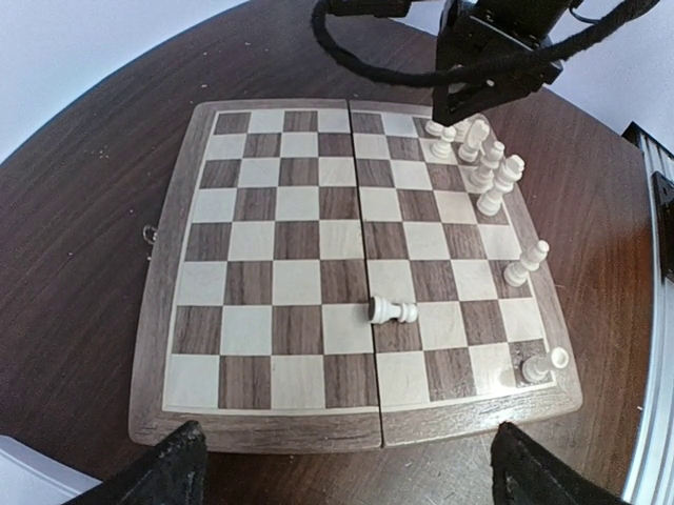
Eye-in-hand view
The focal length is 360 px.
Relative to the TCP, is the cream-white pawn at (516, 274) off to the right? True or false?
true

Relative to the TCP, is the board at (308, 207) off to the right? True or false?
false

Is the board at (308, 207) still farther away than 8 centimetres along the line the tool tip is pointing? True or false?
true

up or down in the picture so the gripper points at the board at (308, 207)
Go up.

